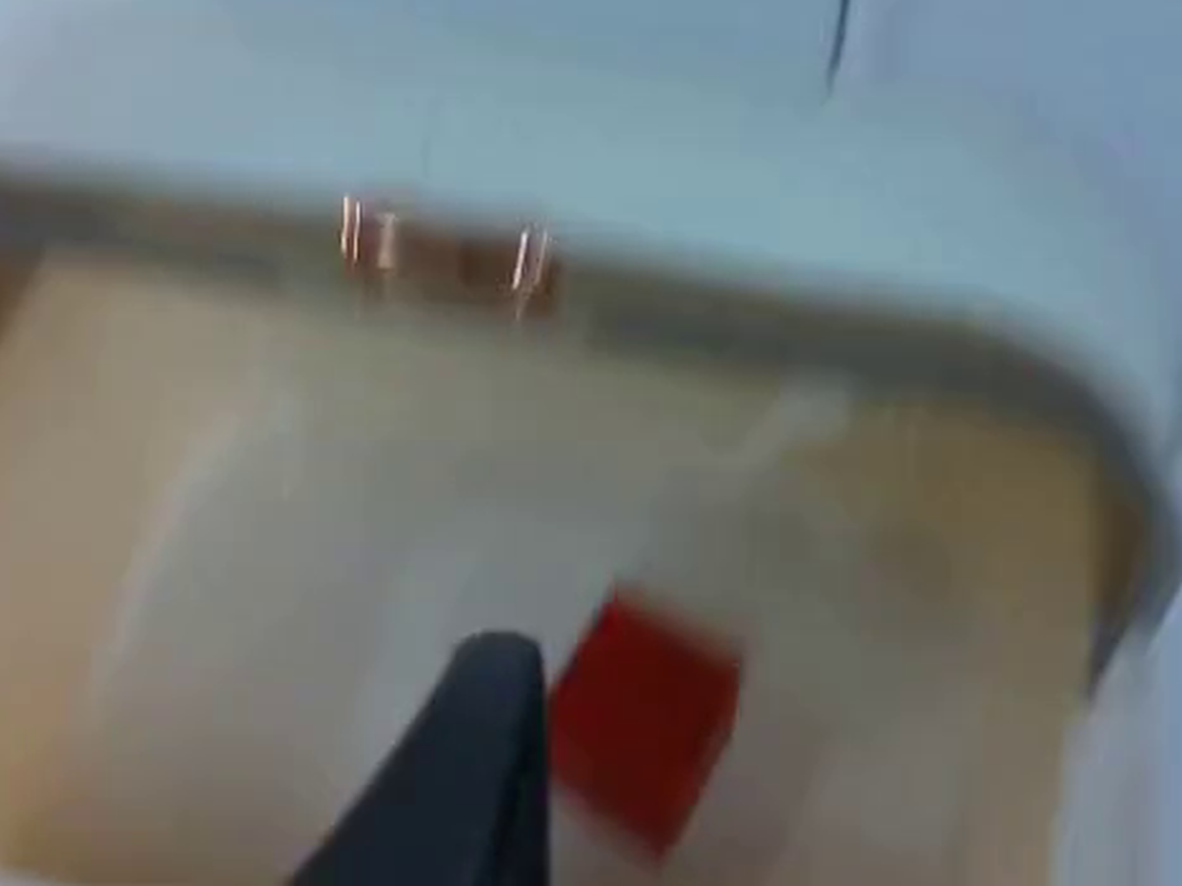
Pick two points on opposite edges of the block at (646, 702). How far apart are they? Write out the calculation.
Real size ≈ 6.6 cm
Edges: (590, 813), (685, 629)
Apparent size = sqrt((685 - 590)^2 + (813 - 629)^2) = 207 px
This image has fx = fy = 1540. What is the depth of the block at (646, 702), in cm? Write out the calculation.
Depth = focal length * real size / apparent size = 1540 * 6.6 / 207 = 49.1 cm
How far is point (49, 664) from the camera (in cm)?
51.7
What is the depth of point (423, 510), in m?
0.574
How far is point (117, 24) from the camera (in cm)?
72.5
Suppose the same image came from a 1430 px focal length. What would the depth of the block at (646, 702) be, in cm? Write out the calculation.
Depth = focal length * real size / apparent size = 1430 * 6.6 / 207 = 45.6 cm
